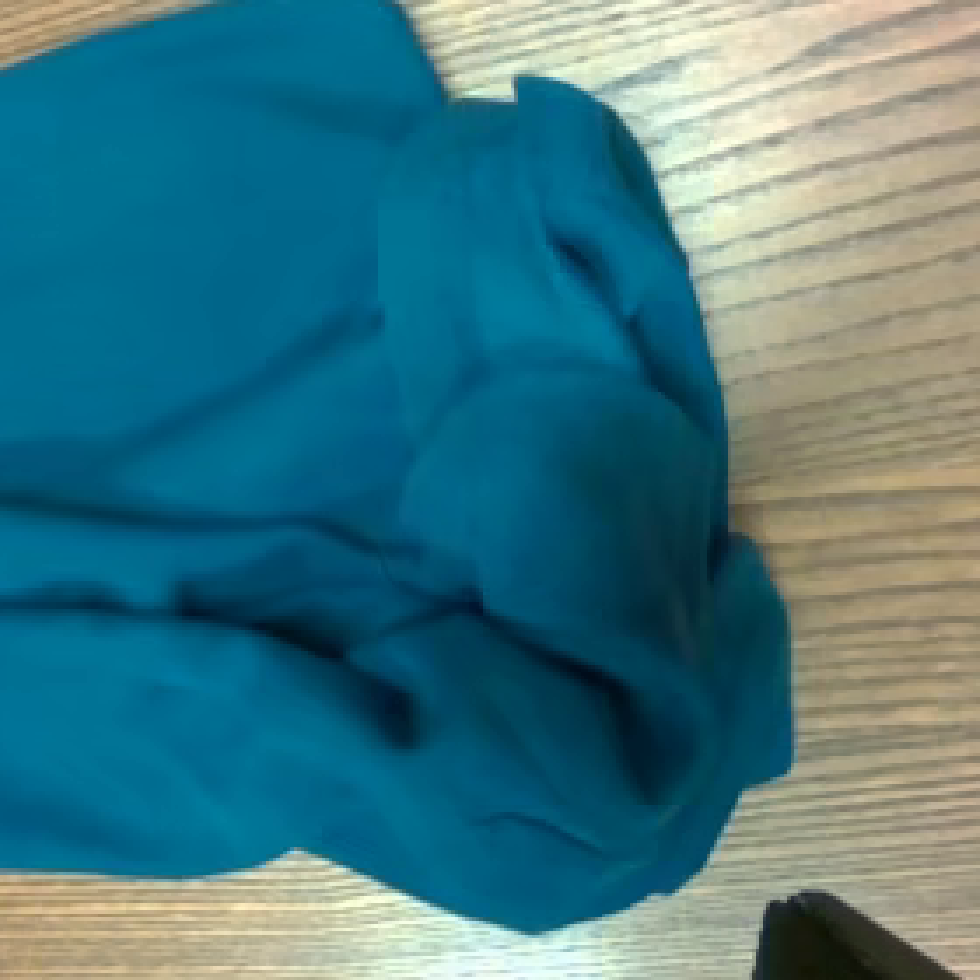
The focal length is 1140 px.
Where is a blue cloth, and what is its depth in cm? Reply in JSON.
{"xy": [47, 484], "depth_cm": 35.7}
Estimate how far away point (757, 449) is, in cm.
31.3
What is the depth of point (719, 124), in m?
0.302
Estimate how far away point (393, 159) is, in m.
0.311
